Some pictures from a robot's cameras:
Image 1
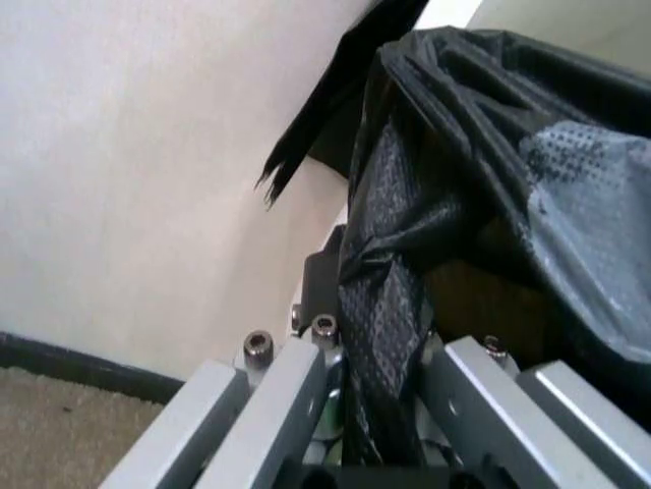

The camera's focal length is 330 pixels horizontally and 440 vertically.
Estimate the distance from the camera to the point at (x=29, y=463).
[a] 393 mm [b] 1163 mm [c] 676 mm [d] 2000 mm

[a] 393 mm

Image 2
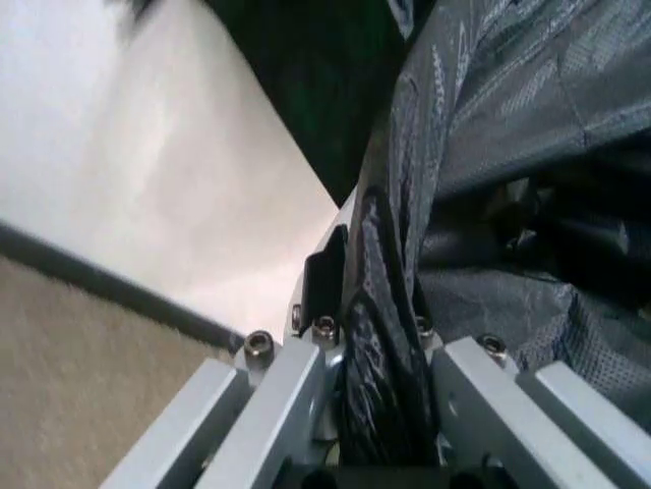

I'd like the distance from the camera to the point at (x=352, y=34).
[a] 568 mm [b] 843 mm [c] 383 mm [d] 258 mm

[d] 258 mm

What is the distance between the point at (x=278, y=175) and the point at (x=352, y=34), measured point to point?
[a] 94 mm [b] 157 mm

[b] 157 mm

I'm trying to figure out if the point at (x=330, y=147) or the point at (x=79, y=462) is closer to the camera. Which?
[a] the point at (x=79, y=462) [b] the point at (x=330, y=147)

[b] the point at (x=330, y=147)

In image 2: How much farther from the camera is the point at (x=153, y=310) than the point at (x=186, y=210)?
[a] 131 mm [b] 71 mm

[a] 131 mm

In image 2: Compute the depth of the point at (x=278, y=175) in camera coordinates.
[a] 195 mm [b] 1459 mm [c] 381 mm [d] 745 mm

[c] 381 mm

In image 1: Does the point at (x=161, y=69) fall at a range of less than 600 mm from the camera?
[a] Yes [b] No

[a] Yes

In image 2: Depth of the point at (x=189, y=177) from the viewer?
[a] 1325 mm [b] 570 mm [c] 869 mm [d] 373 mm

[d] 373 mm

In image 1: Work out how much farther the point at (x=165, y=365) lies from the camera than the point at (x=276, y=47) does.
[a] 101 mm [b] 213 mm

[b] 213 mm

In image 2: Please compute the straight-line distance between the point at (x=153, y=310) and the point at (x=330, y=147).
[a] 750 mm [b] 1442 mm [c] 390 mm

[c] 390 mm

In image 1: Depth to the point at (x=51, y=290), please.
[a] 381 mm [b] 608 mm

[a] 381 mm

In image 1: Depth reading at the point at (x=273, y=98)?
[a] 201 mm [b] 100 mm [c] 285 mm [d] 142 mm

[c] 285 mm

